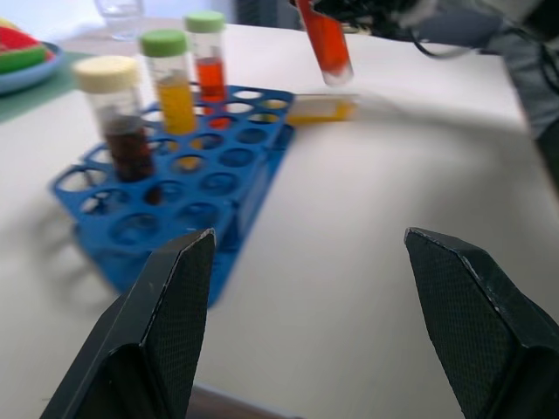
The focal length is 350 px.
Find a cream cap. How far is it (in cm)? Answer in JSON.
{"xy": [107, 73], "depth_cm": 19.0}
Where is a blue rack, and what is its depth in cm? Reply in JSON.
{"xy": [214, 185], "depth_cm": 24.4}
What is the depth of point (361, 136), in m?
0.370
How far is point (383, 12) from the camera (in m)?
0.310
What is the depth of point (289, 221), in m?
0.266
